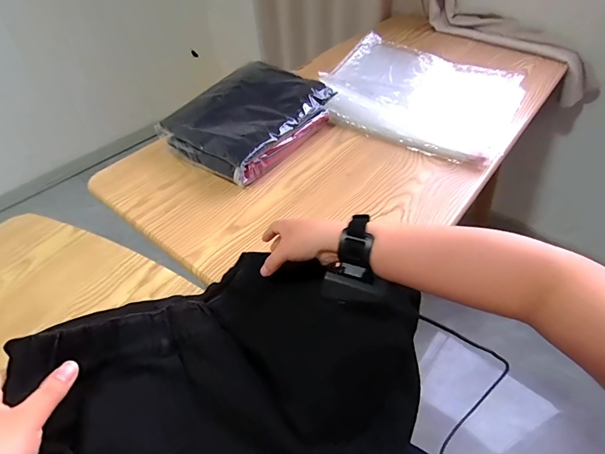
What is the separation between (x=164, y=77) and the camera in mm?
2130

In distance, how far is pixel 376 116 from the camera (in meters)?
0.730

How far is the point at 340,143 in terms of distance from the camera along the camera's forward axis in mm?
717

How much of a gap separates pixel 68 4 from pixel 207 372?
2.199 metres

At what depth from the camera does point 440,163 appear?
0.668 meters

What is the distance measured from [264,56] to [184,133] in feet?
3.951

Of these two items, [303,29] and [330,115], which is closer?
[330,115]

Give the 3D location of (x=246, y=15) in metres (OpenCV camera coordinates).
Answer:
(-0.250, -0.962, 1.633)

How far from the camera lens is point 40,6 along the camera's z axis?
1794 mm

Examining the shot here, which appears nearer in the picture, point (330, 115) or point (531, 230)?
point (330, 115)

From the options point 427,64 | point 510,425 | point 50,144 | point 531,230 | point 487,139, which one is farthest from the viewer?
point 50,144

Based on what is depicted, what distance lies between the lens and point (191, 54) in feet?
6.857

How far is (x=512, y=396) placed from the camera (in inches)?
40.57

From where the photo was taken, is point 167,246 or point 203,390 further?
point 167,246

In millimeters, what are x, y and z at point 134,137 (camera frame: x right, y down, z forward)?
(-1059, -565, 2306)

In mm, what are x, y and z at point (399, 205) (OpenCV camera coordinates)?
(162, -36, 587)

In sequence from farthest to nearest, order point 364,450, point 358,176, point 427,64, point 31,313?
1. point 427,64
2. point 358,176
3. point 31,313
4. point 364,450

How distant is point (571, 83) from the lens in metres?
1.040

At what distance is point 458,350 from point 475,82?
80.8 cm

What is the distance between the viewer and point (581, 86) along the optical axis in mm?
1031

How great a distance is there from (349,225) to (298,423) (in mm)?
223

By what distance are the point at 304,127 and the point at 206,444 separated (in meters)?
0.551

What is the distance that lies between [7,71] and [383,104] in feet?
7.026
